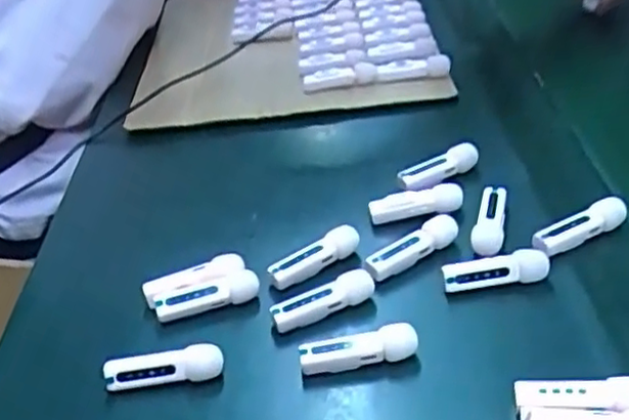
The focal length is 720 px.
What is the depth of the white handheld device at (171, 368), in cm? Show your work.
Endpoints: (105, 380), (223, 358)
Physical size ≈ 6.7 cm
Size in the image = √((223 - 105)² + (380 - 358)²) = 120 px
Depth = focal length · physical size / size in the image = 720 · 6.7 / 120 = 40.2 cm
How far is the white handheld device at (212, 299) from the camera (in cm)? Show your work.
Endpoints: (155, 313), (259, 280)
Physical size ≈ 6.7 cm
Size in the image = √((259 - 155)² + (313 - 280)²) = 109 px
Depth = focal length · physical size / size in the image = 720 · 6.7 / 109 = 44.3 cm
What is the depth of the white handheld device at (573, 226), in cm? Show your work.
Endpoints: (535, 248), (625, 203)
Physical size ≈ 6.4 cm
Size in the image = √((625 - 535)² + (248 - 203)²) = 101 px
Depth = focal length · physical size / size in the image = 720 · 6.4 / 101 = 45.6 cm
